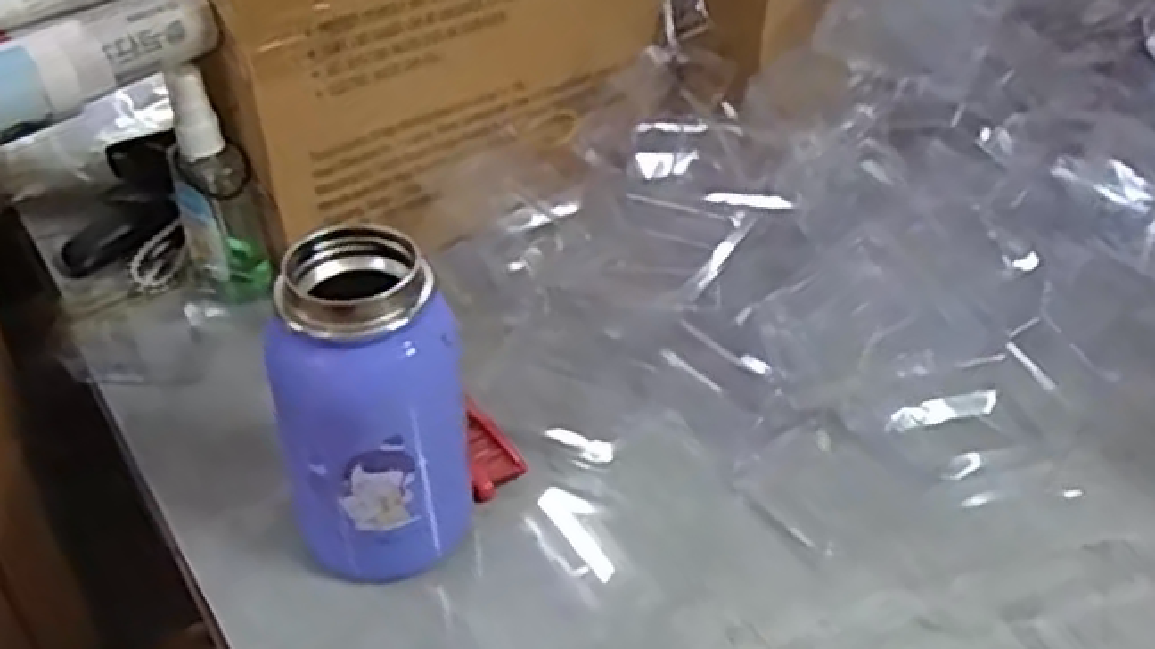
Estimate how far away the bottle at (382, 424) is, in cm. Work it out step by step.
Opposite edges: (345, 224), (391, 579)
Real size: about 14.7 cm
Size in the image = sqrt((391 - 345)^2 + (579 - 224)^2) = 358 px
Focal length: about 1100 px
Depth = focal length * real size / size in the image = 1100 * 14.7 / 358 = 45.2 cm
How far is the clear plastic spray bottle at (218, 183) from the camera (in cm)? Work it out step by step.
Opposite edges: (183, 64), (240, 302)
Real size: about 13.2 cm
Size in the image = sqrt((240 - 183)^2 + (302 - 64)^2) = 245 px
Depth = focal length * real size / size in the image = 1100 * 13.2 / 245 = 59.3 cm
